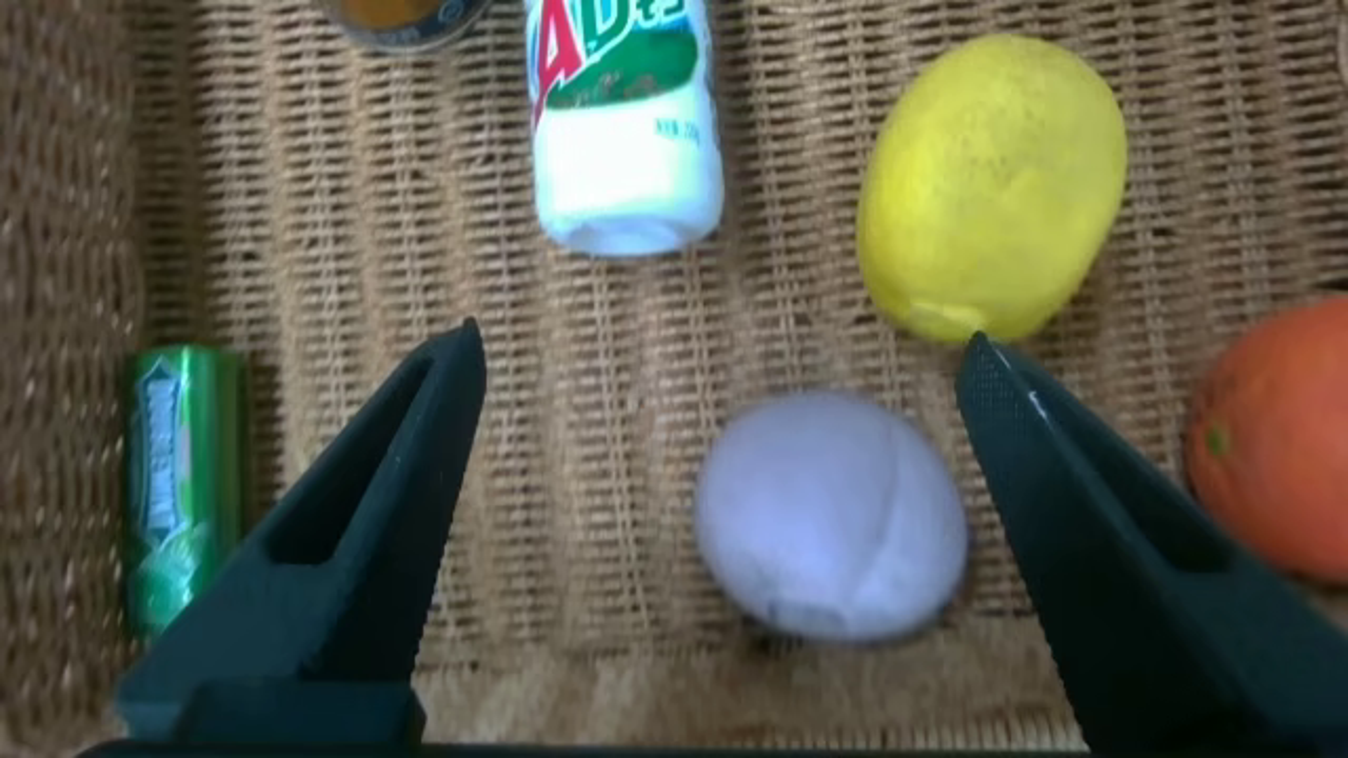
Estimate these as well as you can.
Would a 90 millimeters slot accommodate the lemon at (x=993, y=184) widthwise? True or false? True.
